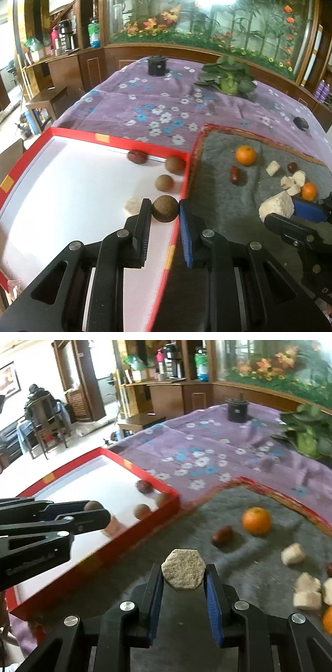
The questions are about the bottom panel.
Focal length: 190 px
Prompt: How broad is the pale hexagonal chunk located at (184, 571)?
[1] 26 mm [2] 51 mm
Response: 1

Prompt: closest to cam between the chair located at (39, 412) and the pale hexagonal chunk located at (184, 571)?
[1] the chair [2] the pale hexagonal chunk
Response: 2

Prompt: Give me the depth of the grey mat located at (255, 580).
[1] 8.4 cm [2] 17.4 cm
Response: 2

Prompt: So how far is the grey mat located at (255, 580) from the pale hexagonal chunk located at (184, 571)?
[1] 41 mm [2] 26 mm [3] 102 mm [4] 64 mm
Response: 3

